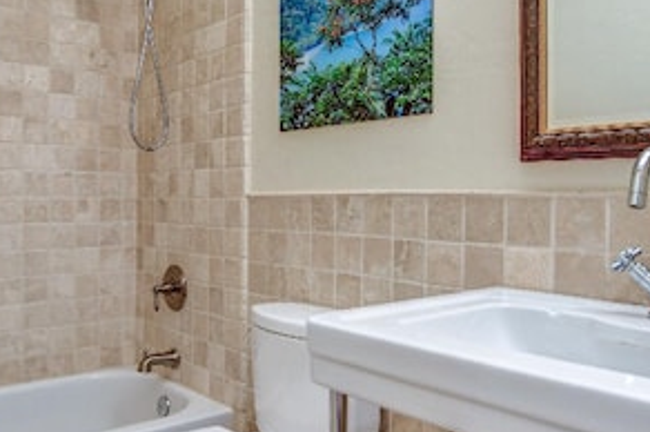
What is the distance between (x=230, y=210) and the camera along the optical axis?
203cm

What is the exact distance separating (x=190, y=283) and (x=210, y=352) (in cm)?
26

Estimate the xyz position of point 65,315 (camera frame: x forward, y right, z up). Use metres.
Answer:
(2.37, -1.00, -0.38)

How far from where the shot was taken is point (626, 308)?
1.12 metres

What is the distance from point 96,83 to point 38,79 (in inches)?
9.0

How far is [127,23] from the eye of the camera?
250 cm

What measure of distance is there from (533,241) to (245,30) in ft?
3.78

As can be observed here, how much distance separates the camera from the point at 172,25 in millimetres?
2314

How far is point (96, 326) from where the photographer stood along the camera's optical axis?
8.07 ft

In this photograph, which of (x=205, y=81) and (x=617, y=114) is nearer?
(x=617, y=114)

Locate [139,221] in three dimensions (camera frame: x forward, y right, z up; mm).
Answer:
(2561, -776, -20)

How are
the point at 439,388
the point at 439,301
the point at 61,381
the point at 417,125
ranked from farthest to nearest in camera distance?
the point at 61,381
the point at 417,125
the point at 439,301
the point at 439,388

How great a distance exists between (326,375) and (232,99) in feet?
4.20

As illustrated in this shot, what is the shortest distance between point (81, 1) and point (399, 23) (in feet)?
4.83

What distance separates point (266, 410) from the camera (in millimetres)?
1694

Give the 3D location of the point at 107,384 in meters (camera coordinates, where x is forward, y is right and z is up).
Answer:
(2.36, -0.82, -0.63)

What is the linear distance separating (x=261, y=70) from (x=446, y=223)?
2.78ft

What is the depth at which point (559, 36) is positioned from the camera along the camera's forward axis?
1.23 metres

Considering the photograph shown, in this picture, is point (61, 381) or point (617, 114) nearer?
point (617, 114)

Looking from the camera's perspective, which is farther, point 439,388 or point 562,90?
point 562,90

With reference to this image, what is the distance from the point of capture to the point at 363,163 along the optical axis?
163cm

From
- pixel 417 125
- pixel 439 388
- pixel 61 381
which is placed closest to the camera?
pixel 439 388

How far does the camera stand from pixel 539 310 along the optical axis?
1141 mm
